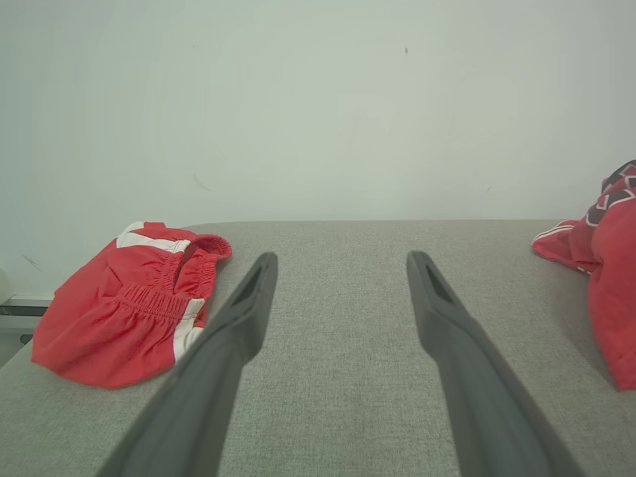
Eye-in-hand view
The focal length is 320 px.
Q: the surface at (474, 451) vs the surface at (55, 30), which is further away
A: The surface at (55, 30)
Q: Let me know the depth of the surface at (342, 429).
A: 20.7cm
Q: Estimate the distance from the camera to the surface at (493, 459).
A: 5.1cm
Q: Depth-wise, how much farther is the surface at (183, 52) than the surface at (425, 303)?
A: 51.1cm
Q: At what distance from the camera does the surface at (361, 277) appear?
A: 34.6cm
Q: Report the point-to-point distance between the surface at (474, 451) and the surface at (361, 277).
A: 29.0cm
